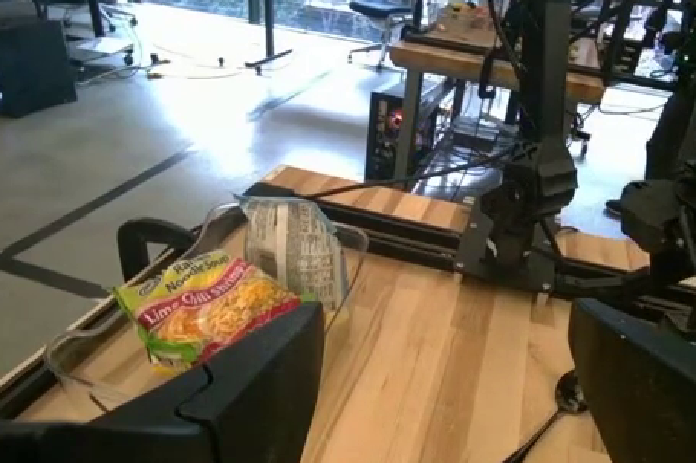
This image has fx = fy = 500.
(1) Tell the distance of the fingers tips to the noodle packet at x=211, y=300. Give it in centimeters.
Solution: about 35.4 cm
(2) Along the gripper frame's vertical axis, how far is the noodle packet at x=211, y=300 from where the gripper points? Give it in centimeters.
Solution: down by 13.6 cm
